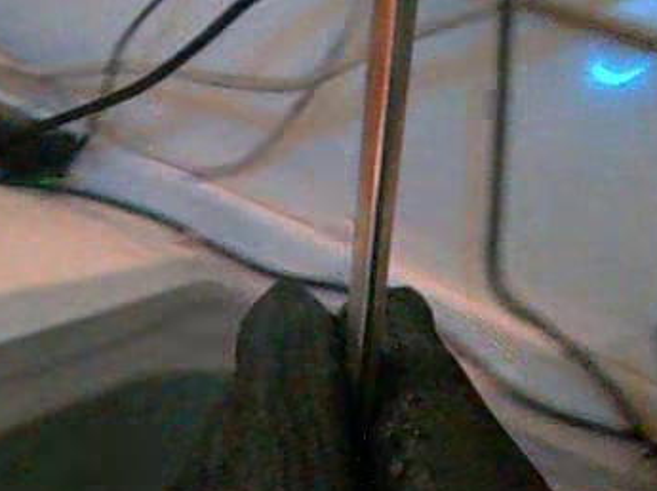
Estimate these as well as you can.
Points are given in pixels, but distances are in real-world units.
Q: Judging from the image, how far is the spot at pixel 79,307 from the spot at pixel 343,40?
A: Approximately 0.210 m.
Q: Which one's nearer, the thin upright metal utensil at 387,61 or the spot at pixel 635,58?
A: The thin upright metal utensil at 387,61, I think.
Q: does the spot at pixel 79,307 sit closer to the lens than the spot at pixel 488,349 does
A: yes
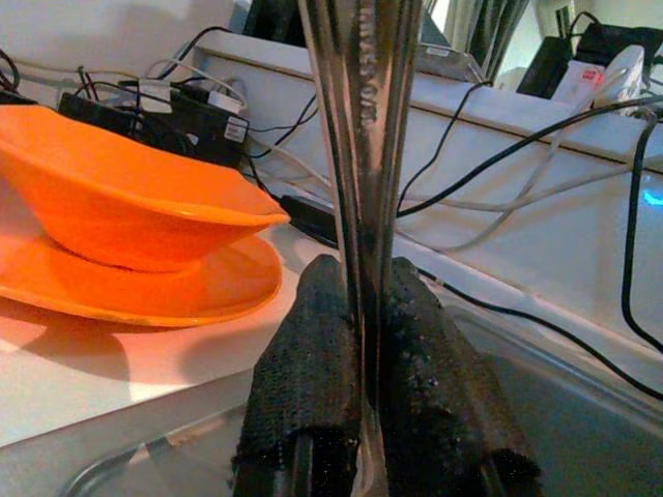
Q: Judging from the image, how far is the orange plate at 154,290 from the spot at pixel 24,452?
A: Approximately 0.124 m.
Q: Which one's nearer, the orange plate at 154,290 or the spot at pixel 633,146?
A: The orange plate at 154,290, I think.
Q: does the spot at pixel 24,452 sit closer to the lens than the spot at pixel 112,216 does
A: yes
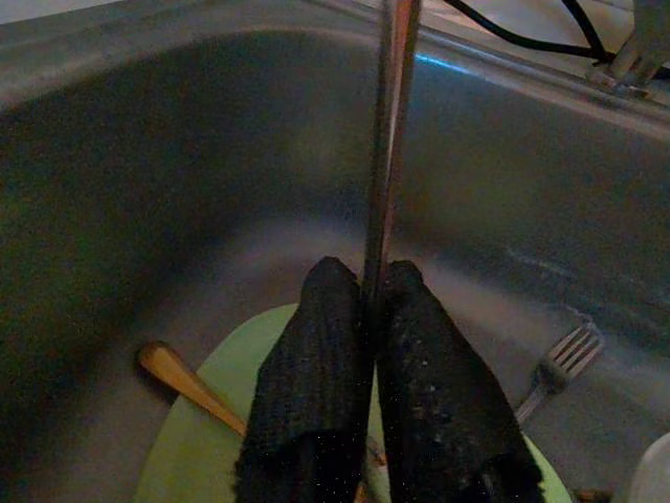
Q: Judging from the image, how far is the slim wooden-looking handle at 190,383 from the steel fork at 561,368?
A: Approximately 0.268 m.
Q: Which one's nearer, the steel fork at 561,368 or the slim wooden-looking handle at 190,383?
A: The slim wooden-looking handle, I think.
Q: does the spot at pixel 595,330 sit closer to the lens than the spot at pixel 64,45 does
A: no
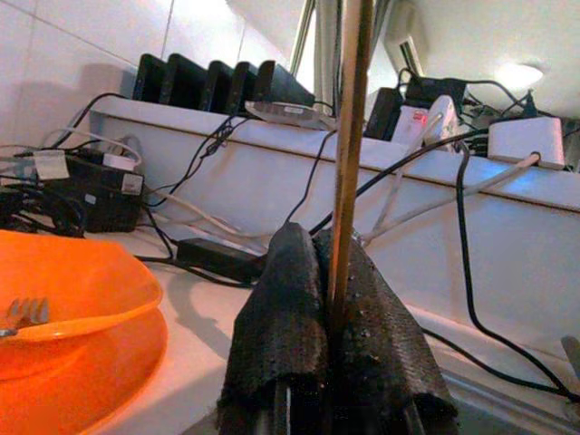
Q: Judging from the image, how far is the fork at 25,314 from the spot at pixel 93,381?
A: Approximately 0.098 m.
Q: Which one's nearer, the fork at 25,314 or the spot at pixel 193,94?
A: The fork at 25,314, I think.
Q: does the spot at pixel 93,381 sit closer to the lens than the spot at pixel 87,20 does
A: yes
